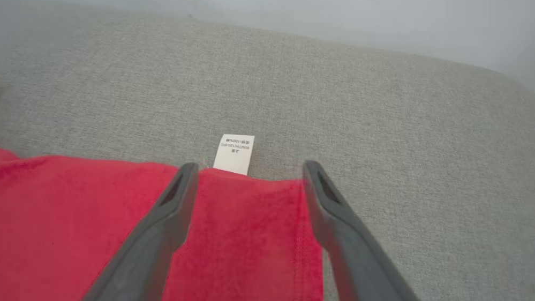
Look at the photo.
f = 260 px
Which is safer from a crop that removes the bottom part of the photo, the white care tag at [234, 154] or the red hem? the white care tag
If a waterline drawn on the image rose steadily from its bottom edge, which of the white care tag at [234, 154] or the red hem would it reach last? the white care tag
